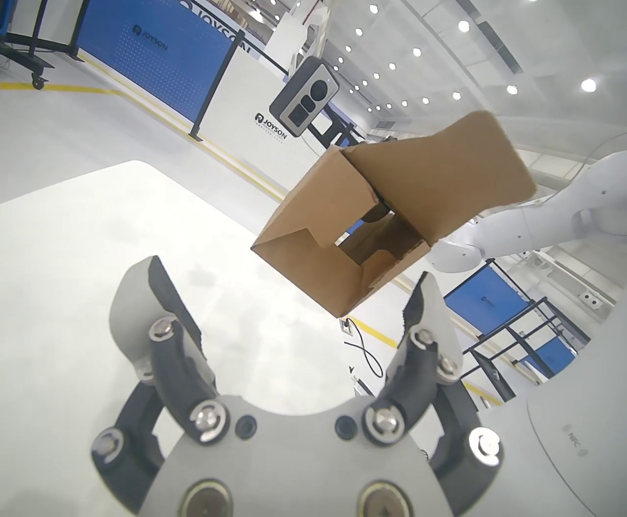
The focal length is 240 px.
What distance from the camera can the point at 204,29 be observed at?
2188 millimetres

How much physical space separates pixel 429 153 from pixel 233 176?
9.403ft

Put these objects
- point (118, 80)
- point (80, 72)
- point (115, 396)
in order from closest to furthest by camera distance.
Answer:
point (115, 396) < point (80, 72) < point (118, 80)

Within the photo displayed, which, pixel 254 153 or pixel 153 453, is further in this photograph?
pixel 254 153

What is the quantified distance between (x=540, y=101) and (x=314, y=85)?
5627 mm

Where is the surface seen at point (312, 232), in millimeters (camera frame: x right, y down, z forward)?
(8, -18, 139)

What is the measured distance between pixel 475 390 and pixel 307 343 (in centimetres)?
282.0

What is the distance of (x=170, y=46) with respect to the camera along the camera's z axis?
89.10 inches

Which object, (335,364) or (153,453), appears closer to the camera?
(153,453)

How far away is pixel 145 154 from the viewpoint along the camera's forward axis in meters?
1.79

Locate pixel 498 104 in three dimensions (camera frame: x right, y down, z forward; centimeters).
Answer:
(370.1, -294.5, 403.3)

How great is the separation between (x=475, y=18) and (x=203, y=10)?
3.92 m

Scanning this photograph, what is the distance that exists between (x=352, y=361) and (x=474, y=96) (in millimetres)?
5598

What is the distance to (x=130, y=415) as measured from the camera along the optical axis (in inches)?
2.54

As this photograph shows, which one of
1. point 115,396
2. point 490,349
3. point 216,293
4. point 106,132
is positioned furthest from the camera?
point 490,349

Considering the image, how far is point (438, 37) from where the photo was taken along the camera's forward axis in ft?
12.15

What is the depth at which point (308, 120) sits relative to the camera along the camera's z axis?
23.7cm

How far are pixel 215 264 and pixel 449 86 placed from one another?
20.245 feet

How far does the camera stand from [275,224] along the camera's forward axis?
5.51 inches

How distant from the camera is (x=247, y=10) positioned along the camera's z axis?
356.5cm

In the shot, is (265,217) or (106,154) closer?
(106,154)

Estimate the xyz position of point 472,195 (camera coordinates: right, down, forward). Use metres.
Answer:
(0.071, -0.027, 0.093)

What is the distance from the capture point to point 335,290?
0.523 feet
